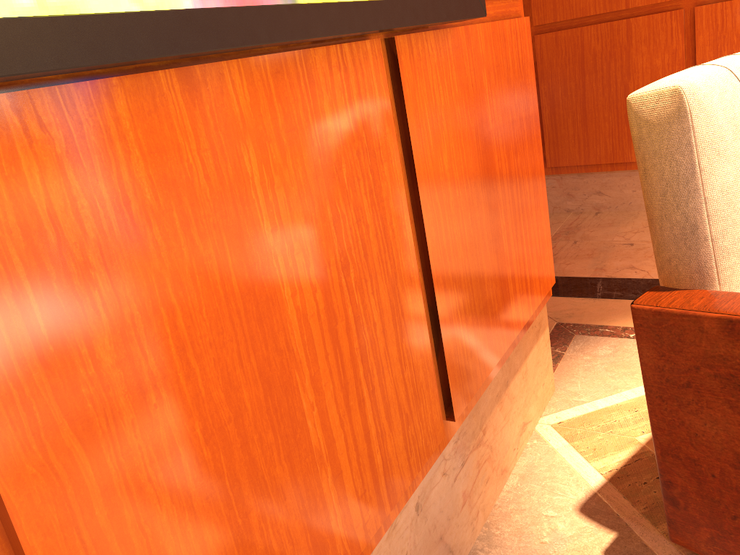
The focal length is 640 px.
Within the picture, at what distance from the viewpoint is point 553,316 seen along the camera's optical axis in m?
2.53

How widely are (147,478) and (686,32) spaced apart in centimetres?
341

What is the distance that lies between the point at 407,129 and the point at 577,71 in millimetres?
2669

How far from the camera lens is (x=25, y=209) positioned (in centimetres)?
55

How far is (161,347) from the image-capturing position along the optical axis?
67 centimetres

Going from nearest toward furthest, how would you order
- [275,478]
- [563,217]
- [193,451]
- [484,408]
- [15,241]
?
[15,241]
[193,451]
[275,478]
[484,408]
[563,217]

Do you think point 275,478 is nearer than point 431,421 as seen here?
Yes

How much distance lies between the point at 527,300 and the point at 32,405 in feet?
4.35

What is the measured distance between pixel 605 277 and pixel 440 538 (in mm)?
1803

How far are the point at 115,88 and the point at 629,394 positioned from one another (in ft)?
5.80

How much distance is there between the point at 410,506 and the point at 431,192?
0.59 meters

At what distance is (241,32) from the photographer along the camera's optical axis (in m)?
0.67

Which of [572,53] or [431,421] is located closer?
[431,421]

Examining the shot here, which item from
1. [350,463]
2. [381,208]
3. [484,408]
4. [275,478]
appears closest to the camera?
[275,478]

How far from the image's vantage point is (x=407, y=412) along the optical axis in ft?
3.68

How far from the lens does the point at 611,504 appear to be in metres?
1.51

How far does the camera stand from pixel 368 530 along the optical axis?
1.01 m

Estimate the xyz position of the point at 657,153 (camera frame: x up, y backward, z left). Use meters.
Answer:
(0.18, -1.17, -0.53)

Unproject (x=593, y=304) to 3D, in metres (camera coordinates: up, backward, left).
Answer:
(-0.21, -2.57, -0.90)

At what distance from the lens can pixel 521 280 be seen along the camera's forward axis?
1.63 m

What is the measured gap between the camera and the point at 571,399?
6.42ft

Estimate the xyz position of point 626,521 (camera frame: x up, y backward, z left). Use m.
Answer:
(-0.61, -1.45, -0.58)

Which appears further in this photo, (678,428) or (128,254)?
(678,428)
